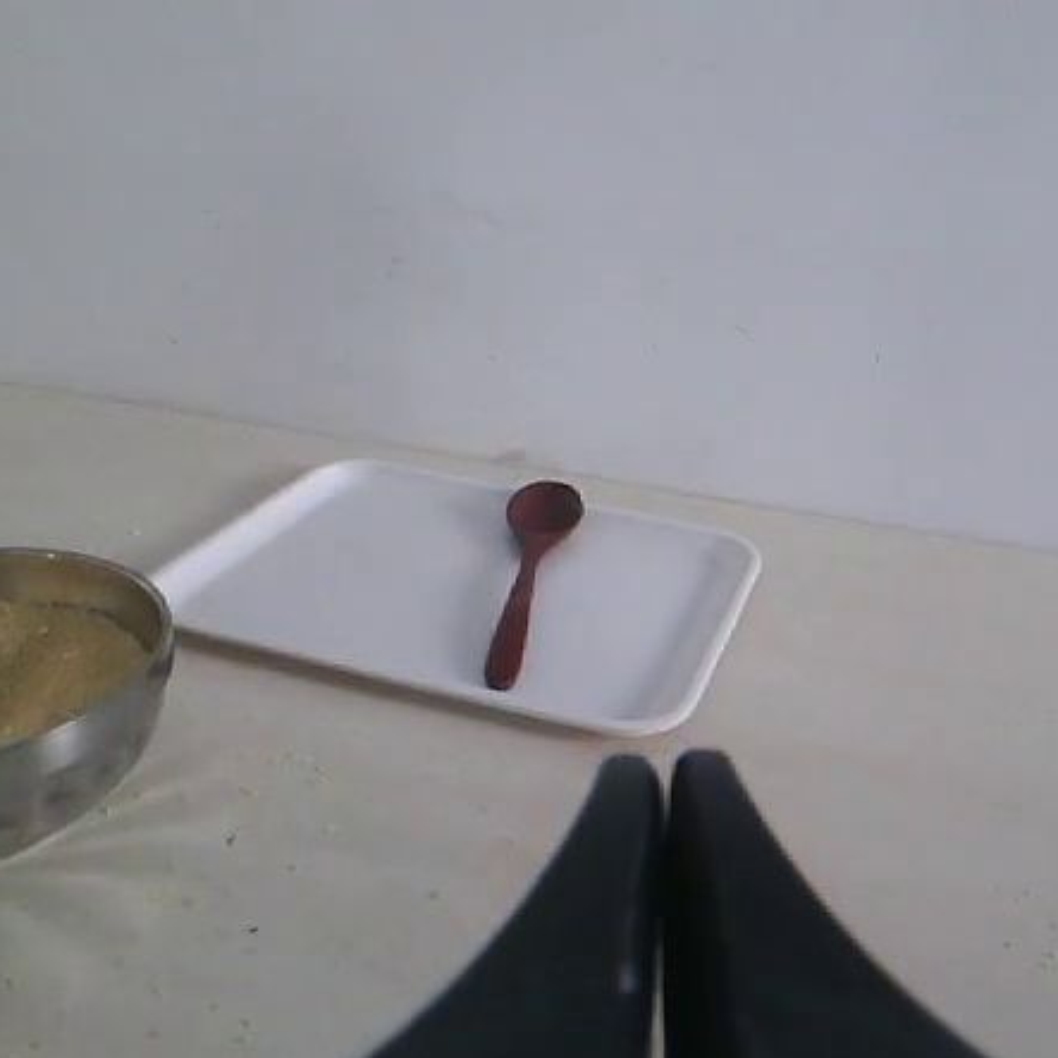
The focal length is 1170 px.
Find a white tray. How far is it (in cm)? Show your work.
Location: (373, 571)
Endpoints: (215, 533), (721, 645)
Apparent size = sqrt((721 - 215)^2 + (645 - 533)^2) = 518 px
Actual size ≈ 26.0 cm
Depth = focal length * actual size / apparent size = 1170 * 26.0 / 518 = 58.7 cm
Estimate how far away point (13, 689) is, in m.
0.429
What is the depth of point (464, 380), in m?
0.715
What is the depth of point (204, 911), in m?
0.387
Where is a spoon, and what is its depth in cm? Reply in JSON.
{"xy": [543, 507], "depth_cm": 65.0}
